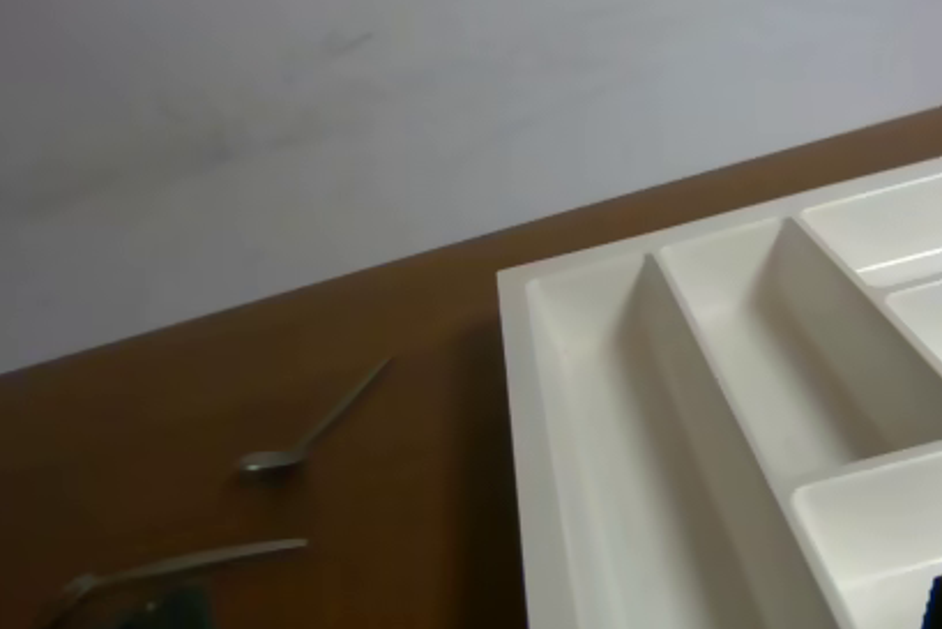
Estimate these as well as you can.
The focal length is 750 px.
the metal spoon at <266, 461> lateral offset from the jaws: 6.9 inches left
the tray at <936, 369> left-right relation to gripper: right
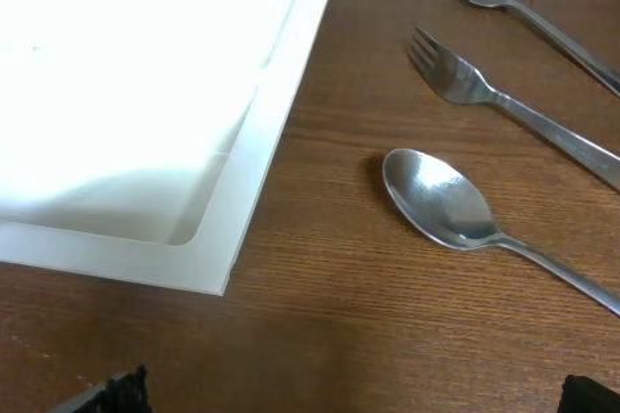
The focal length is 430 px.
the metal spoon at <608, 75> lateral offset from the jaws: 6.5 inches right
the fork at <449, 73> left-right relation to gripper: right
